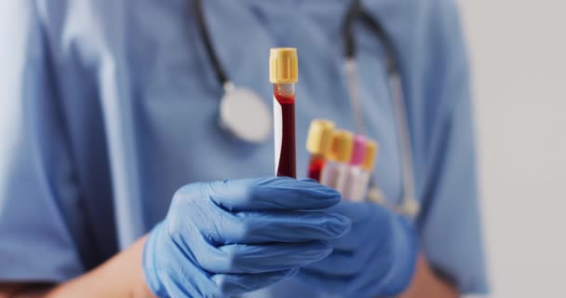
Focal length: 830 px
(1) Give me a length estimate for the yellow cap of test tube @ x=319, y=137.
Options: 3.6 cm | 2.2 cm
Solution: 2.2 cm
(2) Camera-to-test tube with pink cap @ x=355, y=169 range?
Options: 116.3 cm | 26.3 cm | 55.3 cm
Solution: 55.3 cm
(3) What's the range from the camera to the glass test tube @ x=284, y=108?
Options: 86.3 cm | 42.6 cm | 174.6 cm
Solution: 42.6 cm
(4) between the stethoscope chest piece and the yellow cap of test tube @ x=319, y=137 which is further from camera
Options: the yellow cap of test tube | the stethoscope chest piece
Solution: the stethoscope chest piece
(5) Before I do anything, I need to know how wide the yellow cap of test tube @ x=319, y=137 is.
Solution: 1.5 cm
(6) Measure the width of the stethoscope chest piece from the image.
Options: 9.6 cm | 4.5 cm
Solution: 4.5 cm
